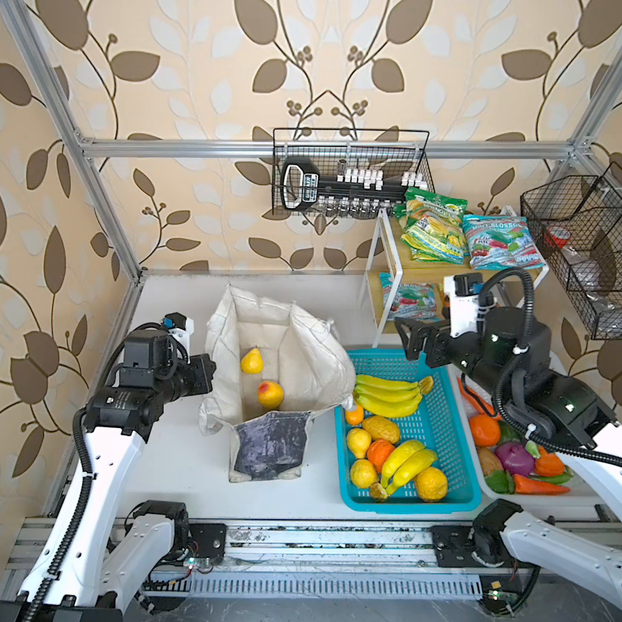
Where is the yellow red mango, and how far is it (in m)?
(270, 394), 0.897 m
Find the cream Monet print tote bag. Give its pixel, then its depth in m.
(308, 354), 0.840 m
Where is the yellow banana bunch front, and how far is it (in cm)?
(407, 460), 78.6 cm
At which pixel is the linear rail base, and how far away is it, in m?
(172, 554), 0.690 m
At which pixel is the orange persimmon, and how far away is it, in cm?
(379, 451), 81.4 cm
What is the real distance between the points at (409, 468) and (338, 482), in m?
0.149
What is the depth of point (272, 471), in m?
0.843
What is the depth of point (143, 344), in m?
0.548
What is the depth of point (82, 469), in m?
0.444
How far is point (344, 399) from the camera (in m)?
0.718
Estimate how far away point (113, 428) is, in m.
0.481
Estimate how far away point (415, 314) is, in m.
0.887
